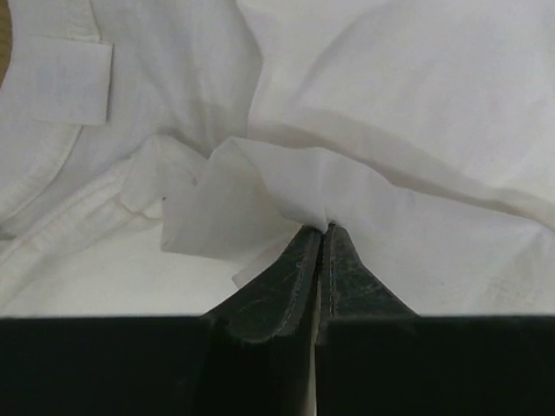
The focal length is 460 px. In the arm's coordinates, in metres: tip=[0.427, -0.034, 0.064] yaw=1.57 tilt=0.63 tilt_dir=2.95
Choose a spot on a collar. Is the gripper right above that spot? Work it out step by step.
Collar: at (48, 73)
Going straight down, the gripper lands at: (321, 223)
Gap right in the picture ≈ -0.096 m
Gap up in the picture ≈ 0.052 m
Picture right, in the arm's axes = (cos(yaw), sin(yaw)) = (cos(1.57), sin(1.57)) = (0.001, 1.000)
Picture up, in the arm's axes = (-sin(yaw), cos(yaw)) = (-1.000, 0.001)
Move = gap right · picture right + gap up · picture up = -0.096 · (0.001, 1.000) + 0.052 · (-1.000, 0.001) = (-0.052, -0.096) m
New position = tip + move = (0.427, -0.034) + (-0.052, -0.096) = (0.375, -0.130) m
Distance to move = √((-0.052)² + (-0.096)²) = 0.109 m
Lined up (within 0.02 m)? 0.109 ≥ 0.02, so no
